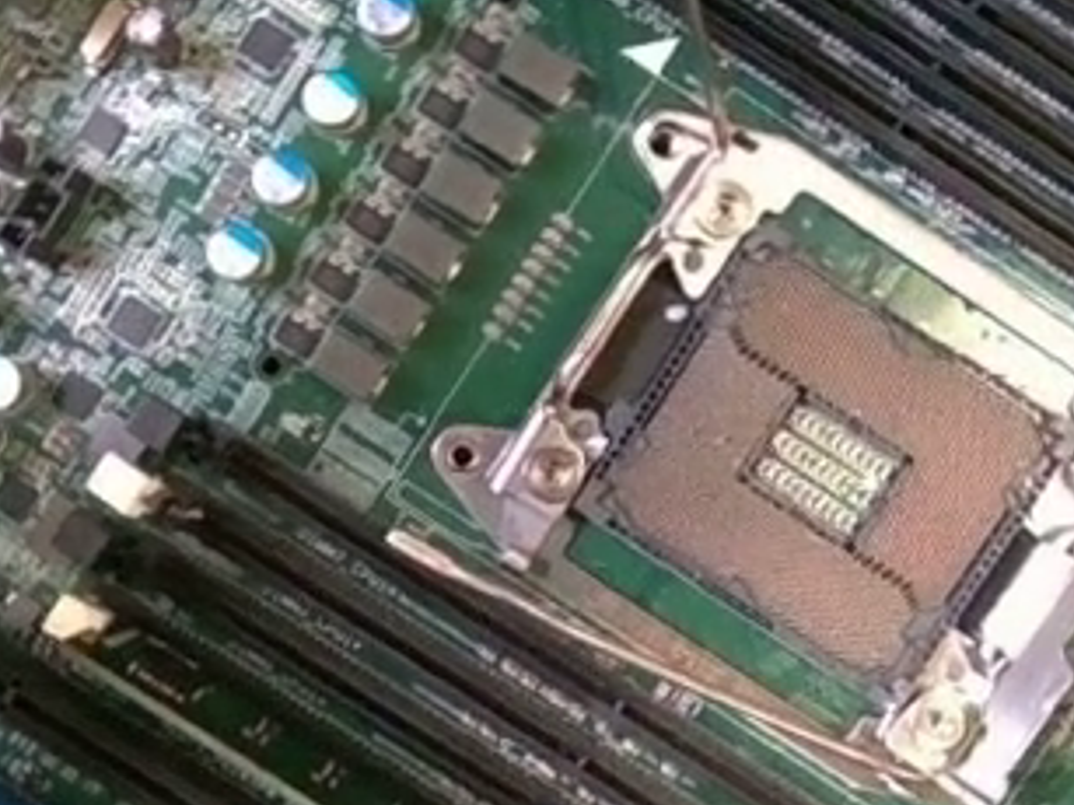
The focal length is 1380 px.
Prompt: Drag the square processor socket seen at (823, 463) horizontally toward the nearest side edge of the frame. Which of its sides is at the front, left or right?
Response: Right.

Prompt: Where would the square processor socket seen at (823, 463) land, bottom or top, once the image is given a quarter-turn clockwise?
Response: Bottom.

